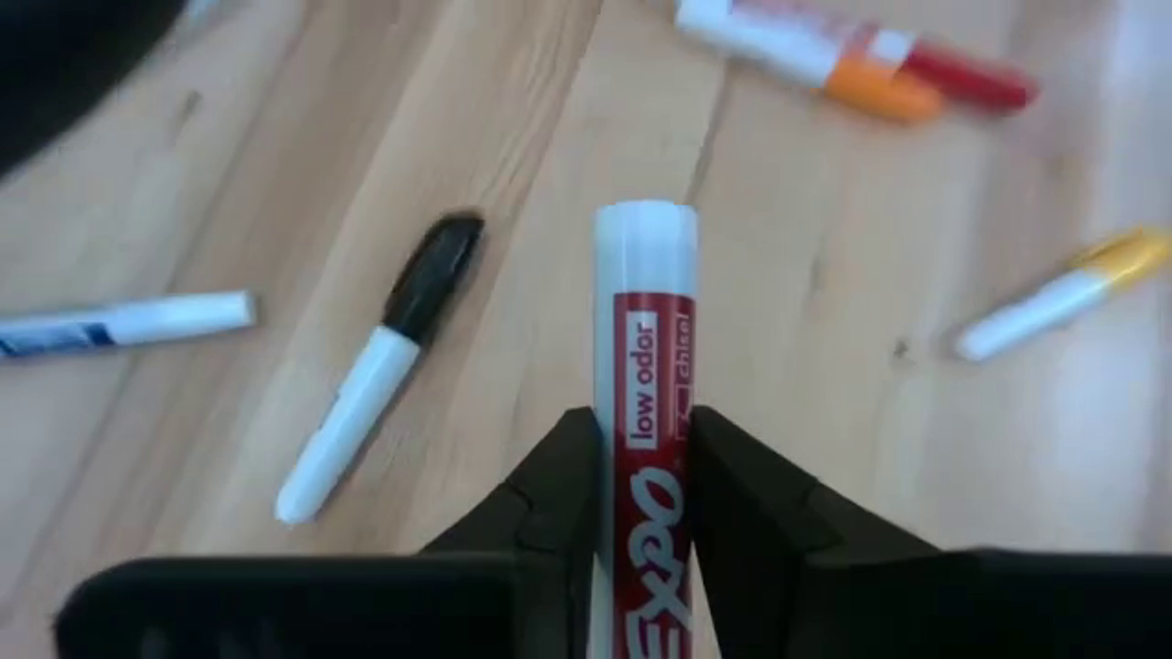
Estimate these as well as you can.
The black-capped marker appears at a camera distance of 0.153 meters.
Taking its longest dimension, the black-capped marker measures about 0.088 meters.
To fit around the black-capped marker, the fingers should spread 0.012 meters.
